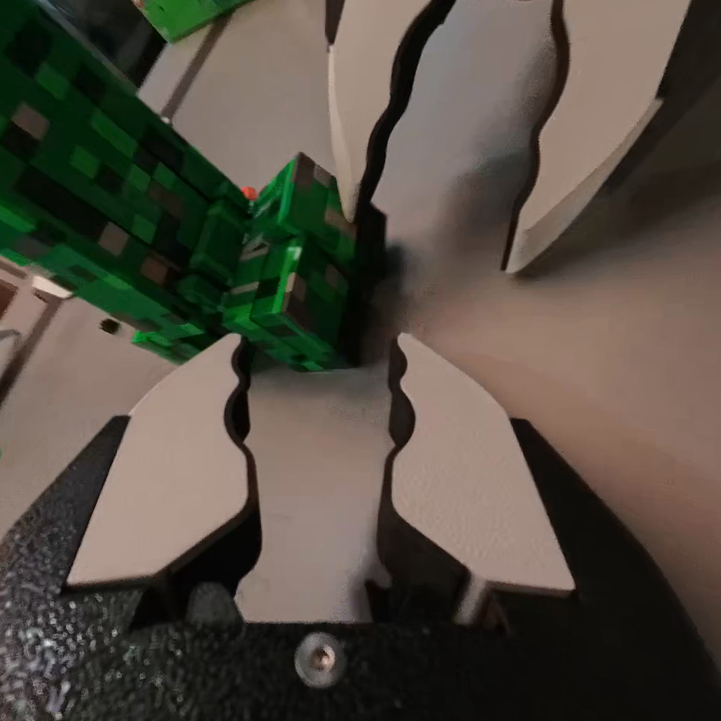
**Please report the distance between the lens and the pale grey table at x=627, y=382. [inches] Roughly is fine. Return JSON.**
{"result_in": 5}

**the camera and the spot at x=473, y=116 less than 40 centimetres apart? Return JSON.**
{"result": true}

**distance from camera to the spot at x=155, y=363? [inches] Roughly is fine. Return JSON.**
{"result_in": 10}

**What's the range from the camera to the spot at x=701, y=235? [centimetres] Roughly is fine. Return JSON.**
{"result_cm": 13}

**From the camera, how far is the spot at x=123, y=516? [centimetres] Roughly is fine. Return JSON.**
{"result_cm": 7}

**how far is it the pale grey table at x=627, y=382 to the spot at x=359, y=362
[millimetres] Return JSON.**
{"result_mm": 91}

